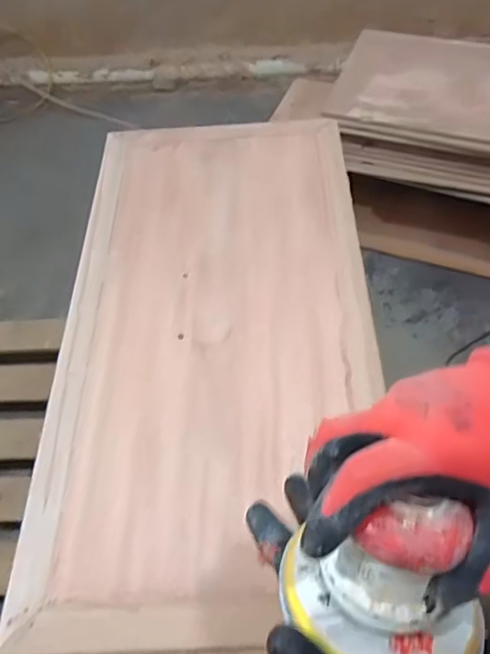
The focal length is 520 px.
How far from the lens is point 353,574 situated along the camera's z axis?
0.955ft

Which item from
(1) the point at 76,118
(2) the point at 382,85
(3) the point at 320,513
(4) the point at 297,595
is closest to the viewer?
(3) the point at 320,513

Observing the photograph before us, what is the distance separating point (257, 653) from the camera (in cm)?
50.5

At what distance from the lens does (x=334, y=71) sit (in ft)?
6.559

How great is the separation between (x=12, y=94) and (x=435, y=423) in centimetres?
246.3

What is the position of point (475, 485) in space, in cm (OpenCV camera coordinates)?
(11.4, 7.8, 26.1)

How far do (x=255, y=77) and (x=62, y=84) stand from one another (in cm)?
84.5

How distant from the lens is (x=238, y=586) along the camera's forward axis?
1.747 feet

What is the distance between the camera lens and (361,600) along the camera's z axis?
0.929 feet

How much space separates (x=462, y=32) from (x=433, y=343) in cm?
138.4

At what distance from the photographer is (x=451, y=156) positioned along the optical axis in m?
1.184

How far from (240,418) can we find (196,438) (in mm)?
56

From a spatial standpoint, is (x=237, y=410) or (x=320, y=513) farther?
(x=237, y=410)

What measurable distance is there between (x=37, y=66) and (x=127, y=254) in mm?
1872

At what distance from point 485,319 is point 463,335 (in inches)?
3.43

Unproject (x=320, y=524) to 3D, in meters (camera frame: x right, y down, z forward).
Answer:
(0.037, 0.096, 0.264)

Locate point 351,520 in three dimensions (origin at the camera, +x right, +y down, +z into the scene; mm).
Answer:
(51, 92, 257)

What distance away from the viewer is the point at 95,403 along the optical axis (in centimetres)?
63.5

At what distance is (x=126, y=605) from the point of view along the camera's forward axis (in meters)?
0.526

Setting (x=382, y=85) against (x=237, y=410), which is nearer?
(x=237, y=410)

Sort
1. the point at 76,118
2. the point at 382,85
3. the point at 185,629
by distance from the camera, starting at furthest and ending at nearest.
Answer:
the point at 76,118, the point at 382,85, the point at 185,629

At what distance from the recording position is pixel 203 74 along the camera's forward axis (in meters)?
2.130
